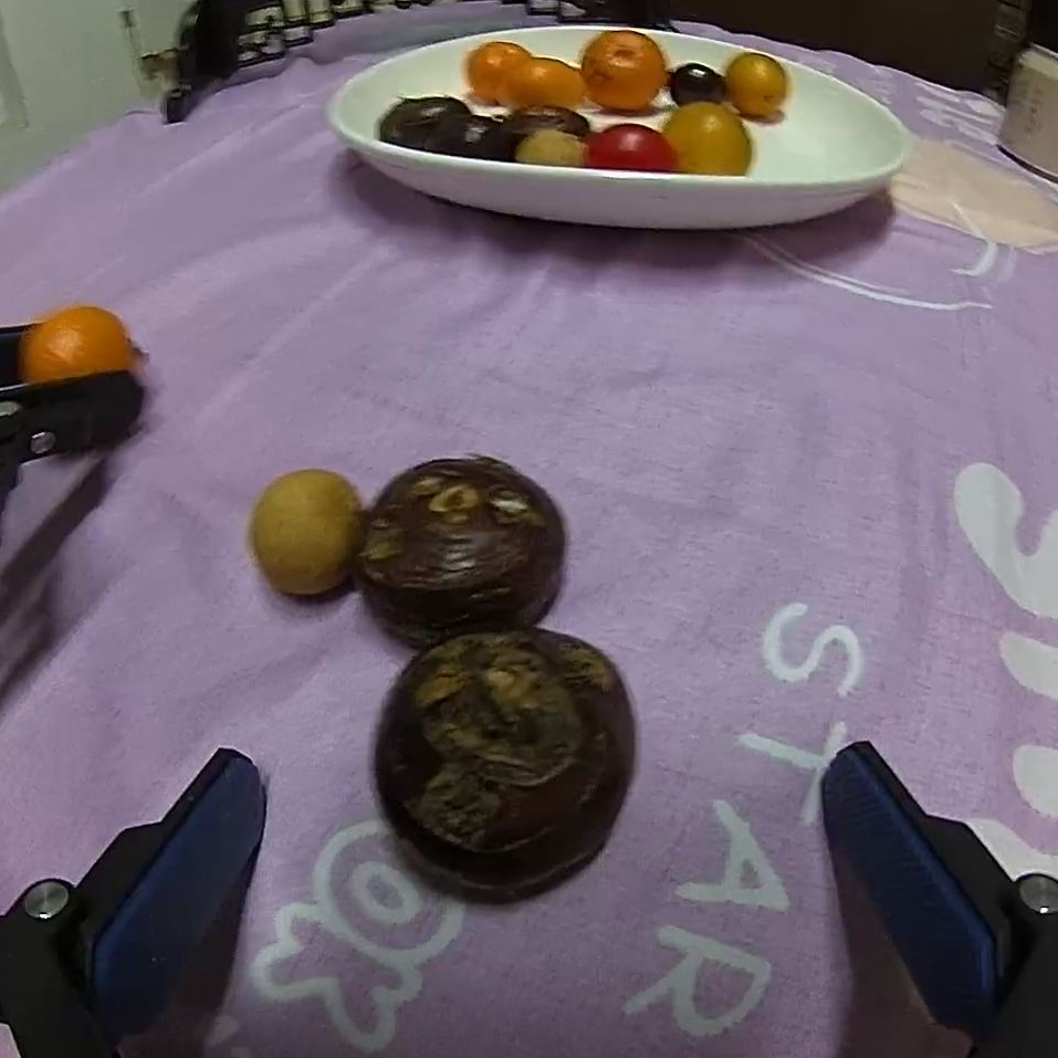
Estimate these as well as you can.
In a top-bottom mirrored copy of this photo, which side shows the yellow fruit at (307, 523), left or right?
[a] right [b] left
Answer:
b
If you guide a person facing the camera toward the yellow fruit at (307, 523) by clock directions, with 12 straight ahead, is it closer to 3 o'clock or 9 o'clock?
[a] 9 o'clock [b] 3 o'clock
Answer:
b
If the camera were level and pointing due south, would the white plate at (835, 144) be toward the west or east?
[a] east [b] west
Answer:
b
